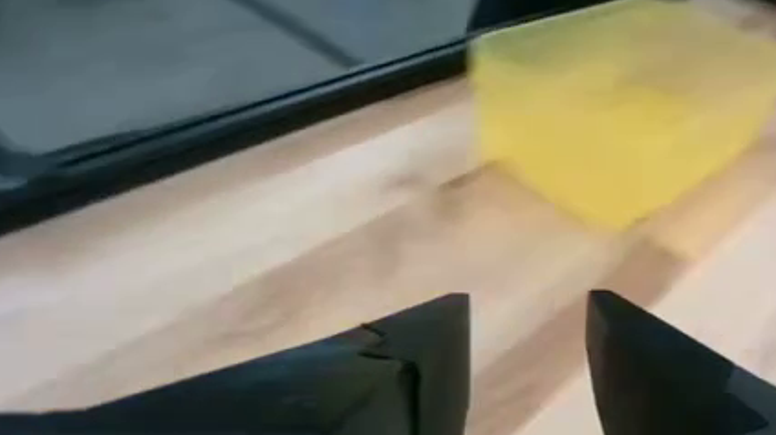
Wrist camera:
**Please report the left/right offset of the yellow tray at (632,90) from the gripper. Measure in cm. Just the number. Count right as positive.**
10.9

